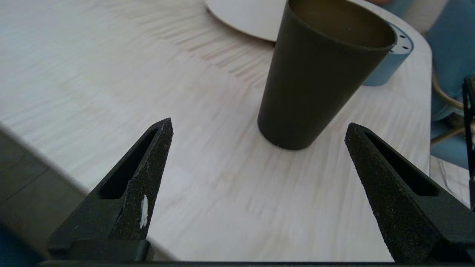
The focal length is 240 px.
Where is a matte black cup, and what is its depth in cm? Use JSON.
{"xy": [320, 72], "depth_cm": 17.6}
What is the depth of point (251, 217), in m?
0.197
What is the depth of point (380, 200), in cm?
10.1
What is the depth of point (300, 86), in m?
0.190
